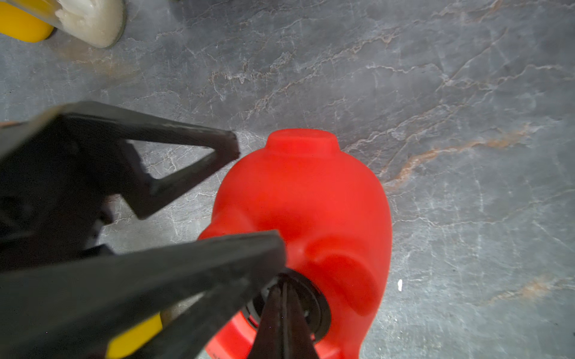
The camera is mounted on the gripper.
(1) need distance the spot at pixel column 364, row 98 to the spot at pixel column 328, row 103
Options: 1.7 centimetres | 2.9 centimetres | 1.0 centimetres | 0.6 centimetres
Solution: 2.9 centimetres
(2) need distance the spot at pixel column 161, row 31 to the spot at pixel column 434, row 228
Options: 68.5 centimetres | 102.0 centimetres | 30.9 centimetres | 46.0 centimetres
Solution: 30.9 centimetres
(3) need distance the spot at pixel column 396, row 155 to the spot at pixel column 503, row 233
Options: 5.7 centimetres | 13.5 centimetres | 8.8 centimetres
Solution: 8.8 centimetres
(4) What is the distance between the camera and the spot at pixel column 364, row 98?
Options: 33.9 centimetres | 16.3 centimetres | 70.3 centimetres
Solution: 16.3 centimetres
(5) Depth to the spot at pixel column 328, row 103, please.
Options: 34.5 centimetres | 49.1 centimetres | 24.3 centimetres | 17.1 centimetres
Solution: 17.1 centimetres
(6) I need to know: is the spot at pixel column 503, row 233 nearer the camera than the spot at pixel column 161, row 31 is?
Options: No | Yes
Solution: Yes
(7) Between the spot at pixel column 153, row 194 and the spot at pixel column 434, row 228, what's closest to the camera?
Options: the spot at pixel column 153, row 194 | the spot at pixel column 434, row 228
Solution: the spot at pixel column 153, row 194
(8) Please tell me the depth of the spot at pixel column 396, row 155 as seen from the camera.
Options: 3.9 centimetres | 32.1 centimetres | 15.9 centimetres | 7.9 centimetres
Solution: 15.9 centimetres
